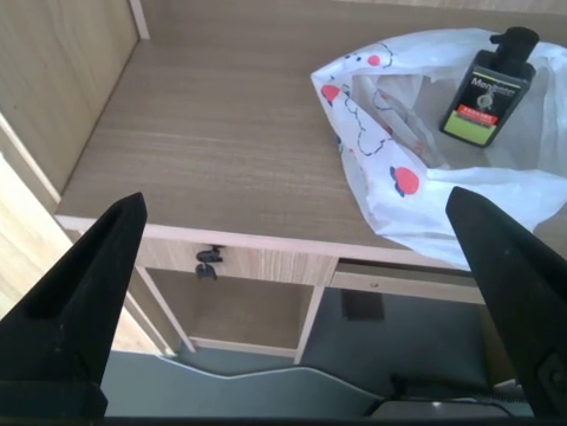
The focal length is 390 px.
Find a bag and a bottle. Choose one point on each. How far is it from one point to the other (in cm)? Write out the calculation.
Bag: pixel (385, 88), depth ≈ 52.9 cm
Bottle: pixel (499, 77), depth ≈ 40.9 cm
Offset across the image ≈ 8.7 cm
Depth offset = 52.9 − 40.9 = 12.0 cm
Total distance = √(offset across the image² + depth offset²) = √(8.7² + 12.0²) = 14.8 cm
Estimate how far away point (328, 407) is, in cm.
98.1
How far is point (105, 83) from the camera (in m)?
0.52
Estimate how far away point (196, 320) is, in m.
0.97
